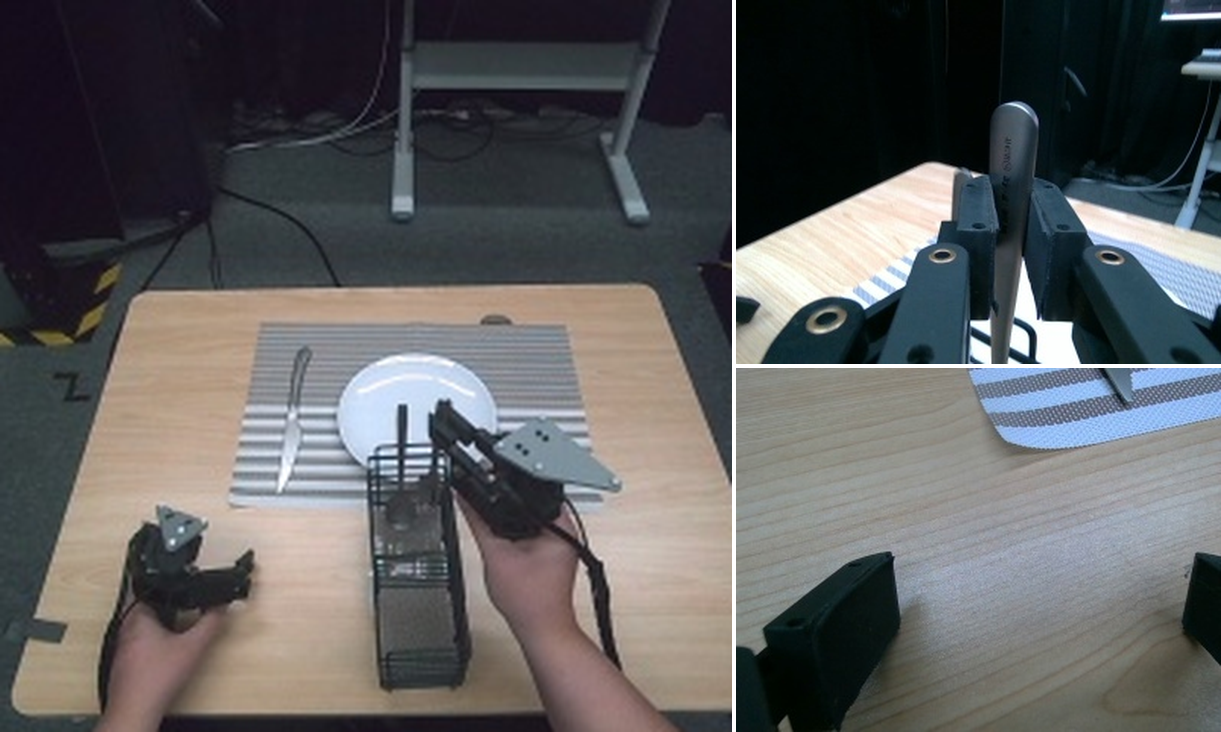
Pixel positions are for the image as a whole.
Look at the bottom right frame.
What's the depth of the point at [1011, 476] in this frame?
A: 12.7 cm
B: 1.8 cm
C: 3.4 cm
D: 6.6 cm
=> A
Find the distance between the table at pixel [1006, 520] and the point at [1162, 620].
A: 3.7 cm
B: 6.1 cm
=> B
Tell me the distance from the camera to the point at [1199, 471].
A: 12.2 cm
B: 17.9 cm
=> A
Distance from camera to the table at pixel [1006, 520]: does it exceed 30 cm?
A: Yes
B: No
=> B
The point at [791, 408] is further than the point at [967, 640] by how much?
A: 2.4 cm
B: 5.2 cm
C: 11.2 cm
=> B
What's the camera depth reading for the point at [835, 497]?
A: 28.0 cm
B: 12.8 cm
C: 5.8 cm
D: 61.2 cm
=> B
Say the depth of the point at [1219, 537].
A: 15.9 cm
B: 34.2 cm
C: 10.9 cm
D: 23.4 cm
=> C
